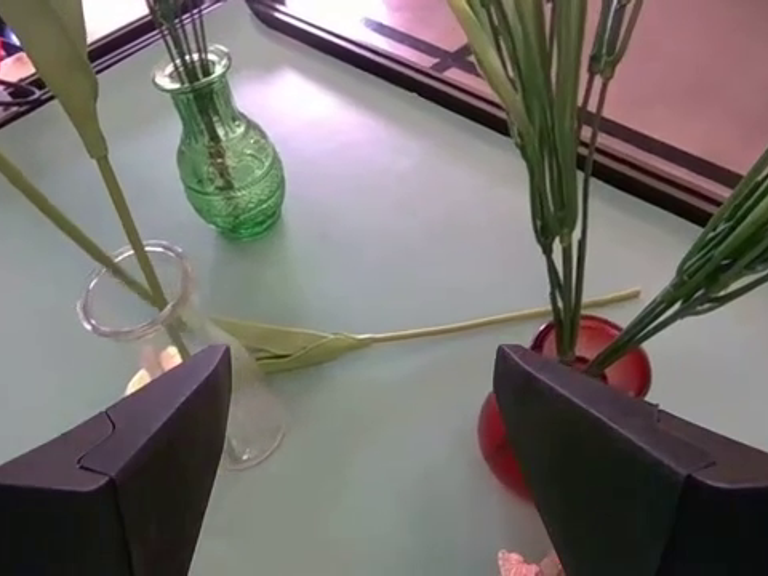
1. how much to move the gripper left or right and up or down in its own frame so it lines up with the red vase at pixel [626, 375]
Right by 98 mm, then down by 42 mm.
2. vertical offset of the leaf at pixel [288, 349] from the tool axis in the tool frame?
Down by 93 mm.
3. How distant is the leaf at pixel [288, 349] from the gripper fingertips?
About 212 mm.
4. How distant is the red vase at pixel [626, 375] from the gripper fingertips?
About 127 mm.
